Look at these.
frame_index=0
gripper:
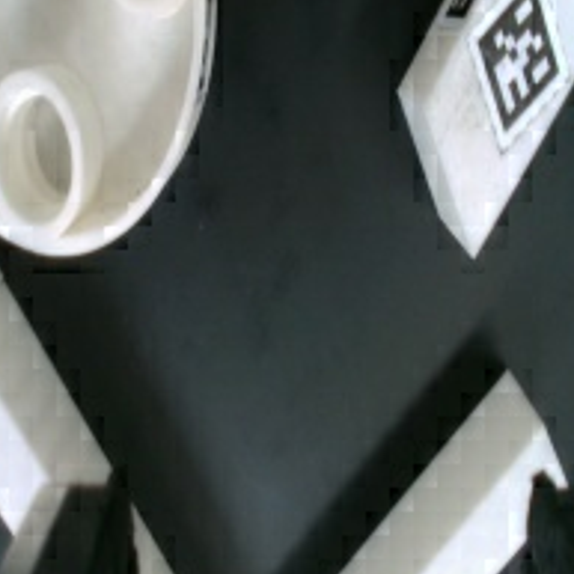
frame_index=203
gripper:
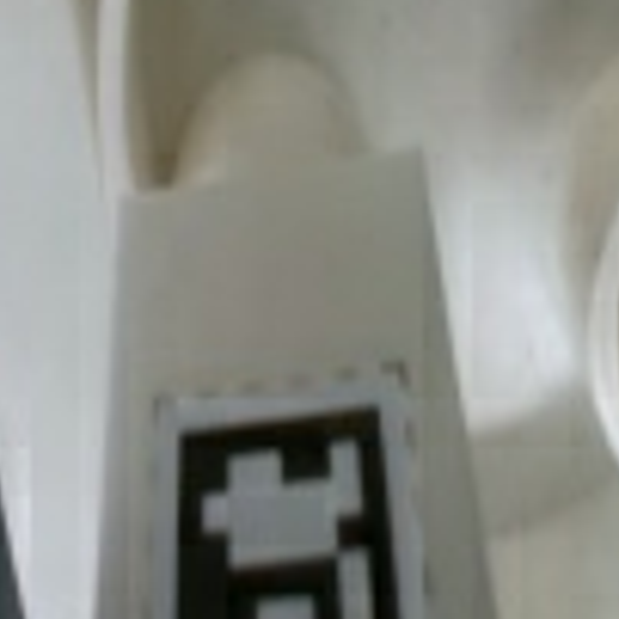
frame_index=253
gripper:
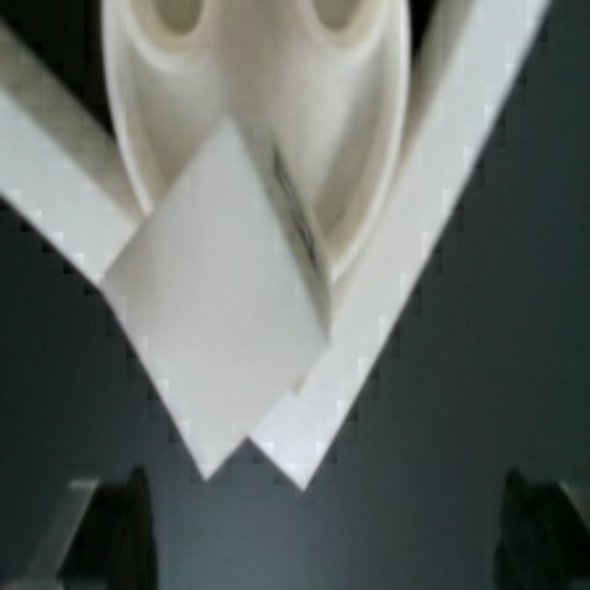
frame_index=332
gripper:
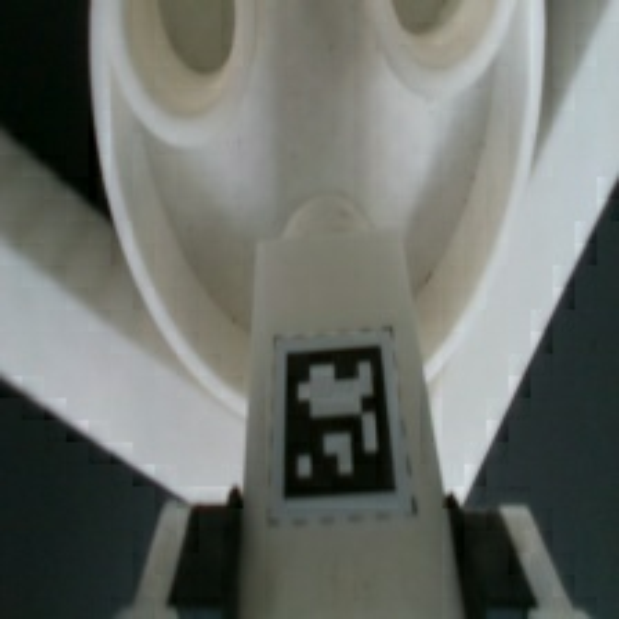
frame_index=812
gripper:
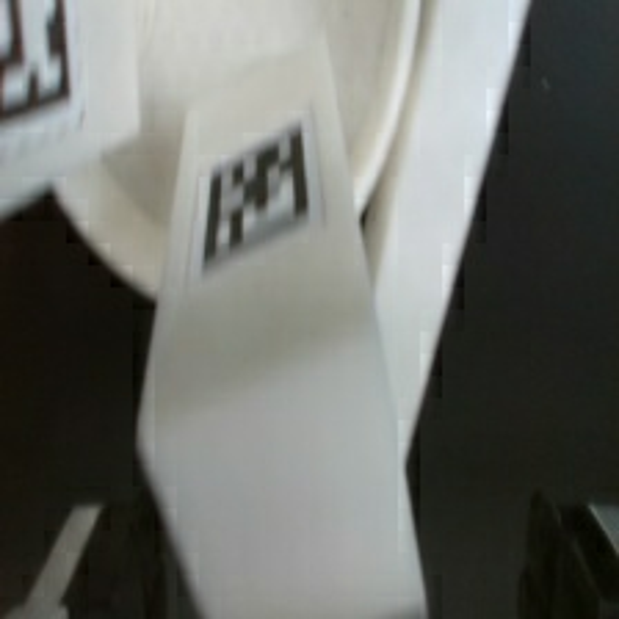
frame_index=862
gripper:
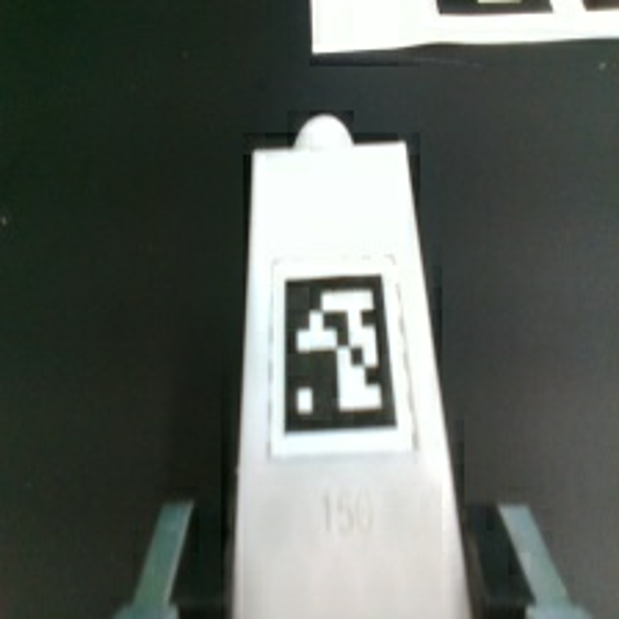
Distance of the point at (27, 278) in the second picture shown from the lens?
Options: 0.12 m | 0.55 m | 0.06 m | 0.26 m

0.12 m

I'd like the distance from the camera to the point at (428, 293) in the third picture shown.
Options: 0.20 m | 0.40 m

0.20 m

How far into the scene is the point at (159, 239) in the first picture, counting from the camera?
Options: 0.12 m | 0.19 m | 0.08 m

0.19 m

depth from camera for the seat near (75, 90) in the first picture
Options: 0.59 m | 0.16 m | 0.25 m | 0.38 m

0.16 m

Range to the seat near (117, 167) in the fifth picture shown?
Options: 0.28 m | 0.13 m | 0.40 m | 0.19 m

0.13 m

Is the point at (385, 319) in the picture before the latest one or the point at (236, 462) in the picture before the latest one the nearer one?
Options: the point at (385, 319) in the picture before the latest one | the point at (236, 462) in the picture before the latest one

the point at (236, 462) in the picture before the latest one

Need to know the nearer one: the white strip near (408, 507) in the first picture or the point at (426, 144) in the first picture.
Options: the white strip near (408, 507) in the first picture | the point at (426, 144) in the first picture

the point at (426, 144) in the first picture

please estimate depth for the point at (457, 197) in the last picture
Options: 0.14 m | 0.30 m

0.14 m

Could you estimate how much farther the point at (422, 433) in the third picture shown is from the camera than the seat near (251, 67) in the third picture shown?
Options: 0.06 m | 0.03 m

0.06 m

